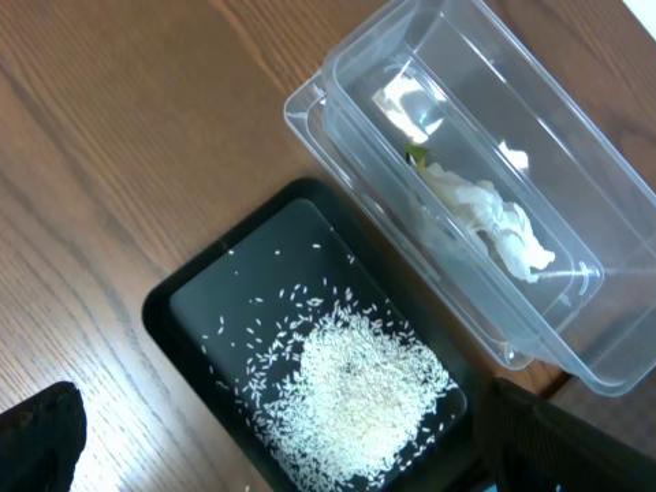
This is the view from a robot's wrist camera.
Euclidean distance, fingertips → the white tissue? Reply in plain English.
Straight-line range from the fingertips to the white tissue: 0.322 m.
